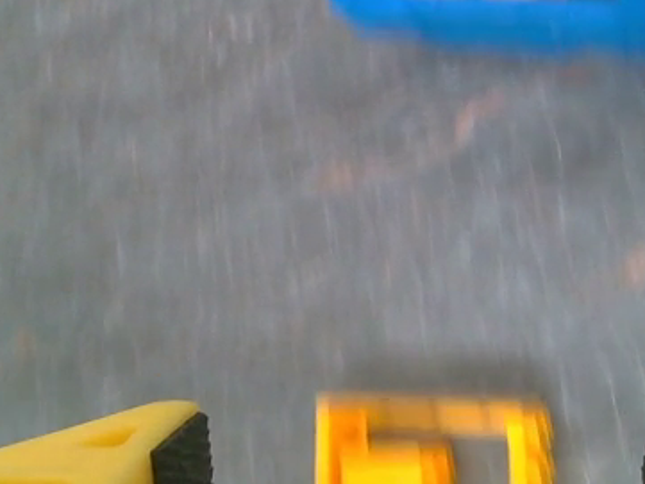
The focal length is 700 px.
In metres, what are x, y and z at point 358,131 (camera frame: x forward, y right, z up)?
(0.383, 0.020, 0.061)

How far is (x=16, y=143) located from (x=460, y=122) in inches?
13.20

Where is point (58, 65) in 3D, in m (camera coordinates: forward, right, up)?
(0.522, -0.189, 0.128)

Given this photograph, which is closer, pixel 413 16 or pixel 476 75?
pixel 413 16

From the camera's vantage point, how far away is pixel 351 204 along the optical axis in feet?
1.24

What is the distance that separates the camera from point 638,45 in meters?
0.28

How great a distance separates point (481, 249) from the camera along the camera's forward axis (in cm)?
33.6

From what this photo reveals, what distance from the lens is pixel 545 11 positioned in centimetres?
27.9

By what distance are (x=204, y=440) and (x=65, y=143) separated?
0.44 m

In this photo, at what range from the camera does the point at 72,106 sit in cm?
50.5

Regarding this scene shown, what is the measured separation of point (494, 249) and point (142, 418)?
0.26 m

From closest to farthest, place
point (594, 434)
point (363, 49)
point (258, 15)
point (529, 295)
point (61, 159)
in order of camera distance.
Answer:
point (594, 434) → point (529, 295) → point (363, 49) → point (258, 15) → point (61, 159)

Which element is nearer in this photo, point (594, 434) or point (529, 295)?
point (594, 434)

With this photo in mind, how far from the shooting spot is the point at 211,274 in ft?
1.36

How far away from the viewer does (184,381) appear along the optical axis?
1.350 ft

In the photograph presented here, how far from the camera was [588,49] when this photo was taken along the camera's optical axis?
29.5 centimetres

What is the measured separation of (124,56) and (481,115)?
26.6 cm

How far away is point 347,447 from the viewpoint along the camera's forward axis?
32.7cm

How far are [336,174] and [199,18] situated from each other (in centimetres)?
15.9

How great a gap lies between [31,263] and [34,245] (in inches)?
0.47

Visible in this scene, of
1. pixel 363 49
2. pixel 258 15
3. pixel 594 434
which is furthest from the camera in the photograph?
pixel 258 15

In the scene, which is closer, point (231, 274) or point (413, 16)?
point (413, 16)

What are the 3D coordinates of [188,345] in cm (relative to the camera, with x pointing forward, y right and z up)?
(41.5, -7.4, -5.7)
